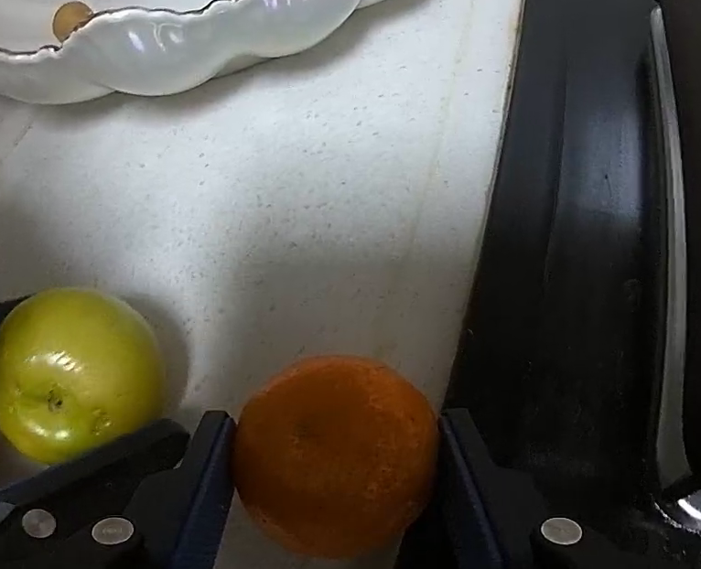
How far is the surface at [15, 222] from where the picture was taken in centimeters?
19.8 cm

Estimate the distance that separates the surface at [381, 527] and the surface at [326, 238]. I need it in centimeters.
9.6 cm

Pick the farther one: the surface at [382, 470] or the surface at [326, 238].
the surface at [326, 238]

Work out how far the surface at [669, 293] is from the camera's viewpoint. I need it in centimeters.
13.8 cm

